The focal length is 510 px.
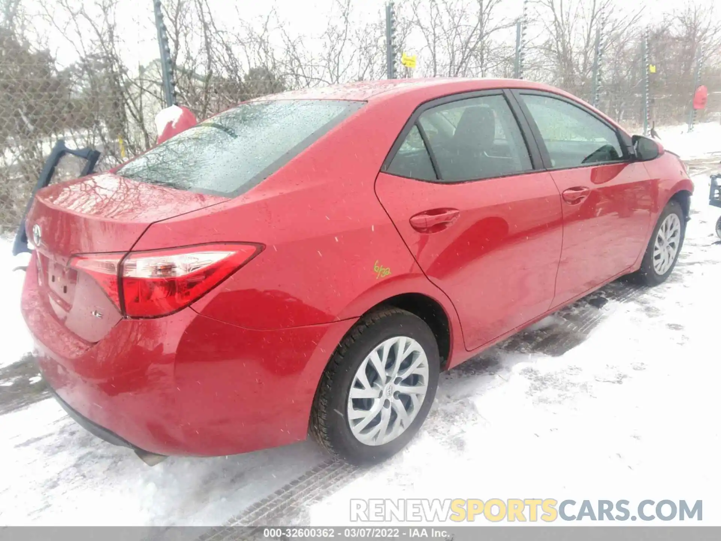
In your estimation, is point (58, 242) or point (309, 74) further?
point (309, 74)

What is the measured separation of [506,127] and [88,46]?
15.9 ft

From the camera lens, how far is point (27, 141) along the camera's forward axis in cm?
534

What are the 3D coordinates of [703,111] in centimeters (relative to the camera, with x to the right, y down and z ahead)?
(1549, -719, 2284)

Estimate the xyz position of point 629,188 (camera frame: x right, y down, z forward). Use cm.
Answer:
(181, -55, 340)

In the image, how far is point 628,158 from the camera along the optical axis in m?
3.46

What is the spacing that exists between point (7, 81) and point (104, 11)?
4.01 ft

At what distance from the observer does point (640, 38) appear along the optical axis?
15359 millimetres

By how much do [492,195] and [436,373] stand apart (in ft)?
2.97

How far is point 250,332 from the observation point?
1.69m

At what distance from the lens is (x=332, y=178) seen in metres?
1.95

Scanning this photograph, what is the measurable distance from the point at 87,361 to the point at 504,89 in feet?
7.99

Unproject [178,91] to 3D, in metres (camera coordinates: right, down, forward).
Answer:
(-2.07, -2.03, 5.76)

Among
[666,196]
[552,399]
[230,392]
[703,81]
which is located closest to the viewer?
[230,392]

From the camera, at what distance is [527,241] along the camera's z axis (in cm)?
266

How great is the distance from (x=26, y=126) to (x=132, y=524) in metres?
4.87

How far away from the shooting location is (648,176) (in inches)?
142

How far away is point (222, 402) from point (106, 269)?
577 millimetres

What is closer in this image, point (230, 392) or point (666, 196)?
point (230, 392)

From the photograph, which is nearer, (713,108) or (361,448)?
(361,448)

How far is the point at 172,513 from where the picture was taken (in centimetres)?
204

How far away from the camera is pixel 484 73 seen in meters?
8.86

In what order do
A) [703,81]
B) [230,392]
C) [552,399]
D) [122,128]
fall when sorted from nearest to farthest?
[230,392] → [552,399] → [122,128] → [703,81]
